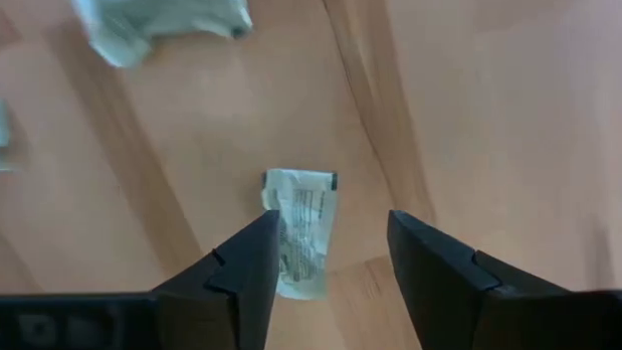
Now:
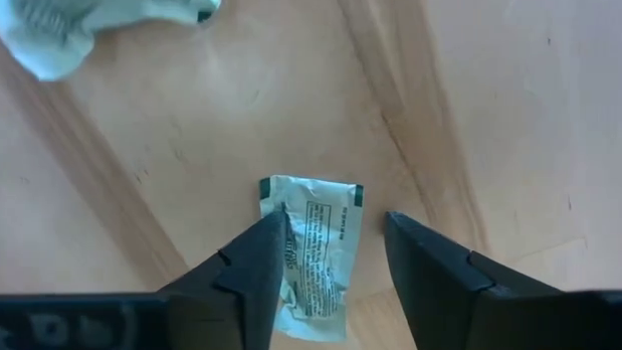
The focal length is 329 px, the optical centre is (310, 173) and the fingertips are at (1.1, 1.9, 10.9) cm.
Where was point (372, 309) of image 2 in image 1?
[343, 278]
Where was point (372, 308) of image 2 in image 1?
[344, 278]
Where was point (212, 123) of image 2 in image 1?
[232, 117]
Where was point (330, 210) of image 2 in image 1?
[311, 195]
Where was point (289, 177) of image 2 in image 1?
[281, 170]
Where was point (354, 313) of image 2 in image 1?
[330, 280]
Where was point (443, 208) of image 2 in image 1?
[406, 197]
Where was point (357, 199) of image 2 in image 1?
[333, 185]
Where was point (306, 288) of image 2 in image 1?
[295, 259]
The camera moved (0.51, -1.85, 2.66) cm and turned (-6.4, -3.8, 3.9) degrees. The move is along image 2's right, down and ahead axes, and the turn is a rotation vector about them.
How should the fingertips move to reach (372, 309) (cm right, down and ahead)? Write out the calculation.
Match in image 1: (343, 278)
Lens distortion: small
With the camera's turn undone = (343, 278) rotated by (6.4, 3.8, -3.9) degrees = (370, 236)
Shift in y = 236 - 309 = -73 px
Pixels from centre = 236 - 173 = 63 px
Depth = (focal length × move down - pixels from centre × move ahead) / shift = (329 × (-1.85) - 63 × 2.66) / (-73) = (-608.65 - 167.58) / (-73) = -776.23 / (-73) = 10.6 cm
Right of the camera = (x - centre x) × depth / focal length = (372 - 310) × 10.6 / 329 = 2.0 cm
Down from the camera = (y - centre y) × depth / focal length = (309 - 173) × 10.6 / 329 = 4.4 cm
From the fingertips = (right, down, depth) - fingertips = (2.0, 4.4, 10.6) - (1.1, 1.9, 10.9) = (0.9, 2.5, -0.3) cm
Between the fingers? no
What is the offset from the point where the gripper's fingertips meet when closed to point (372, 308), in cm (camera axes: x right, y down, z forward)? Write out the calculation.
Match in image 1: (344, 278)
Lens distortion: small
With the camera's turn undone = (344, 278) rotated by (6.4, 3.8, -3.9) degrees = (371, 236)
Shift in y = 236 - 308 = -72 px
Pixels from centre = 236 - 173 = 63 px
Depth = (focal length × move down - pixels from centre × move ahead) / shift = (329 × (-1.85) - 63 × 2.66) / (-72) = (-608.65 - 167.58) / (-72) = -776.23 / (-72) = 10.8 cm
Right of the camera = (x - centre x) × depth / focal length = (372 - 310) × 10.8 / 329 = 2.0 cm
Down from the camera = (y - centre y) × depth / focal length = (308 - 173) × 10.8 / 329 = 4.4 cm
From the fingertips = (right, down, depth) - fingertips = (2.0, 4.4, 10.8) - (1.1, 1.9, 10.9) = (0.9, 2.5, -0.1) cm
Between the fingers? no
